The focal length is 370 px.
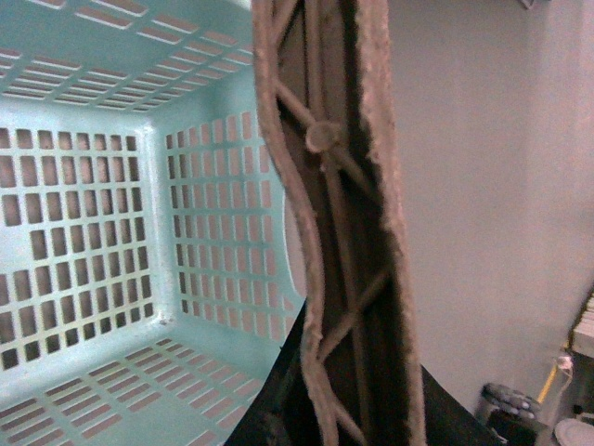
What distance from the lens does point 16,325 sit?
10.97 inches

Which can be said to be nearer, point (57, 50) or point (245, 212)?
point (57, 50)

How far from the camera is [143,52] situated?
221 mm

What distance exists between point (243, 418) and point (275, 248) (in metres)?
0.23

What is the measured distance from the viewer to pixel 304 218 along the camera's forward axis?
75 mm

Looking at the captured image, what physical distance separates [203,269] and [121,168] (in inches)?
4.60

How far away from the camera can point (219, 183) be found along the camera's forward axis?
31.6 cm

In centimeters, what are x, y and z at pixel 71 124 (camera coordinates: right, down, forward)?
(-18.1, -8.3, 29.4)

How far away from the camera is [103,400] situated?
277 mm

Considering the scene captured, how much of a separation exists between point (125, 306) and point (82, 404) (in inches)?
3.61

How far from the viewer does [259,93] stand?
7.4cm

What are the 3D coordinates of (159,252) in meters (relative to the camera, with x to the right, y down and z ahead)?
(-0.135, 0.024, 0.362)

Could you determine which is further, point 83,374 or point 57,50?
point 83,374

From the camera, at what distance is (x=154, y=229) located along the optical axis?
35.7cm

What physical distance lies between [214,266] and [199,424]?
130mm

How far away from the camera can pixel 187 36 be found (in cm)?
21.0
